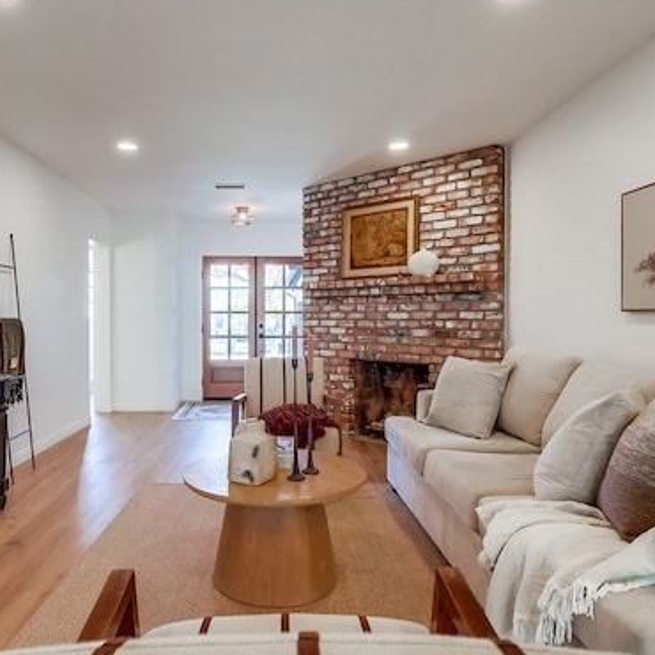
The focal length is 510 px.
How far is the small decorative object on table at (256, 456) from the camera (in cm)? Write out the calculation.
Opposite edges: (252, 418), (252, 485)
Physical size ≈ 27.9 cm
Size in pixels = 485 - 418 = 67 px
Distance = focal length · physical size / size in pixels = 510 · 27.9 / 67 = 212.4 cm
